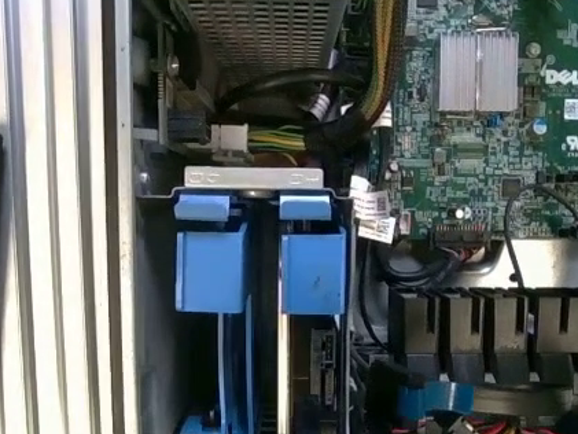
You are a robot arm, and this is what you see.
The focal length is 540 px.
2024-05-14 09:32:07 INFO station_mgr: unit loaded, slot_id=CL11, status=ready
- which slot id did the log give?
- The log gives the slot id as CL11.
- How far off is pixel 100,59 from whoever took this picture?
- 33.4 cm.
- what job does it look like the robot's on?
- It looks like work inside an opened Dell computer or server, though the exact step isn't clear.
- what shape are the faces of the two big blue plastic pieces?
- roughly rectangular
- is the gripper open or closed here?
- can't tell, no gripper jaws clearly visible
